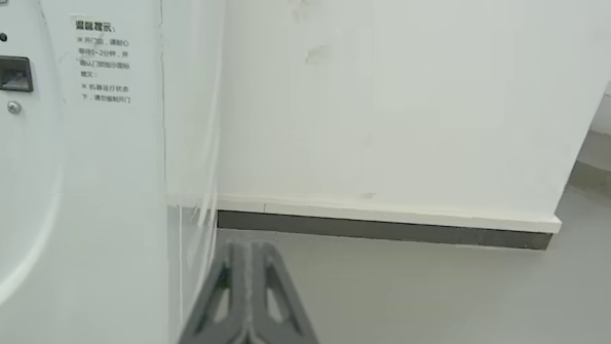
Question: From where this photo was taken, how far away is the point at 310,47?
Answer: 907 millimeters

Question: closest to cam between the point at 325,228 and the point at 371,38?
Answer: The point at 371,38

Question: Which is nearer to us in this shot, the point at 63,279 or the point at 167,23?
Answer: The point at 167,23

